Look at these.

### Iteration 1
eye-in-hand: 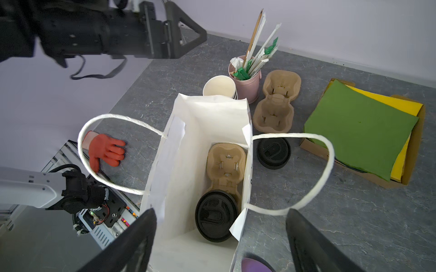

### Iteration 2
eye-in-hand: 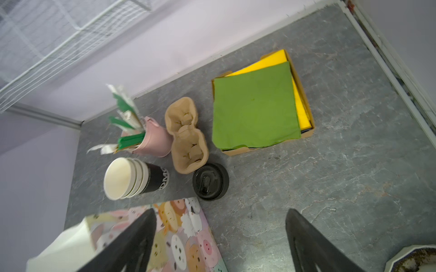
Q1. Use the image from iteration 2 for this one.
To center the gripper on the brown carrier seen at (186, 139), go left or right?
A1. left

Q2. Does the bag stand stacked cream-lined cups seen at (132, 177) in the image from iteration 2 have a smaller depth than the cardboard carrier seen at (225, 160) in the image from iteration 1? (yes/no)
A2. Yes

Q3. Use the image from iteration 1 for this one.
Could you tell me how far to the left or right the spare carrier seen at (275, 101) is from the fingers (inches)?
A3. 6.7 to the right

